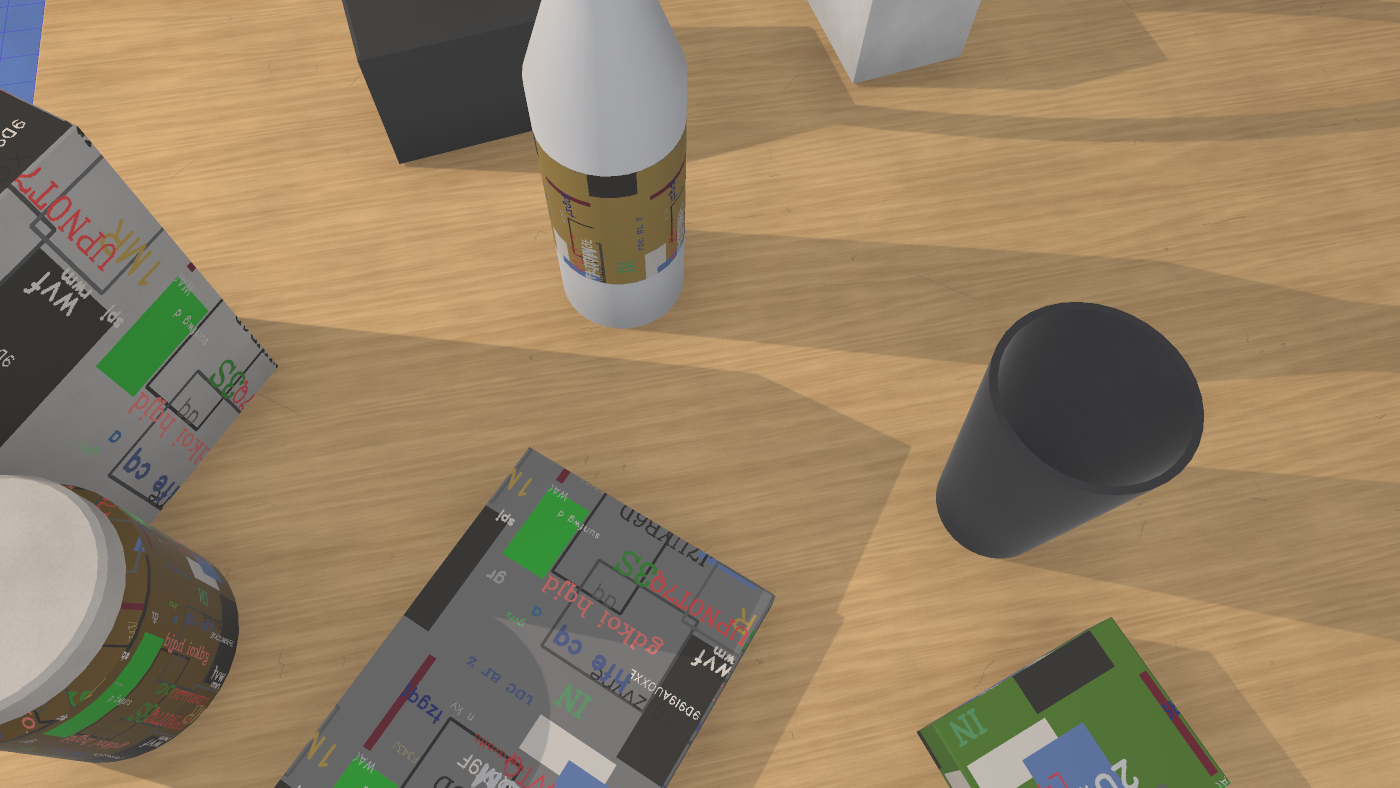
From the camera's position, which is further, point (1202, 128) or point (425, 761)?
point (1202, 128)

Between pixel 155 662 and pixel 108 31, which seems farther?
pixel 108 31

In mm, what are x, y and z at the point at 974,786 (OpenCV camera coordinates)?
(100, 144, 343)

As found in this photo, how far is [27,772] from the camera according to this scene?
1.188 ft

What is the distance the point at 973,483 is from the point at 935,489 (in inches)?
2.56

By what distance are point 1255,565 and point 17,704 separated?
1.531ft

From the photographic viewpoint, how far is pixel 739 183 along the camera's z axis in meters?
0.492

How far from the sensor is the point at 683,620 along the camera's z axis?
37.5cm

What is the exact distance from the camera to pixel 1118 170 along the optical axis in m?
0.502

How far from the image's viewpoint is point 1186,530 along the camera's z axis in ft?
1.364

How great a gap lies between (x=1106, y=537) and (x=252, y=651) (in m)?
0.366

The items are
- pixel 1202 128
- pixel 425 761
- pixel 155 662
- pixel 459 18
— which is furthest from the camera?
pixel 1202 128

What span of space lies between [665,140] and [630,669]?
0.203m

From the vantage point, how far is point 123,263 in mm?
330

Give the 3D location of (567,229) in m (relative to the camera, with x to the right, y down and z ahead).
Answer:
(-0.055, -0.069, 0.391)

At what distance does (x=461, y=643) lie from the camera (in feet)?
1.212

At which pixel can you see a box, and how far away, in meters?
(1073, 726), 0.353 meters

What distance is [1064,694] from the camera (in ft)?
1.173
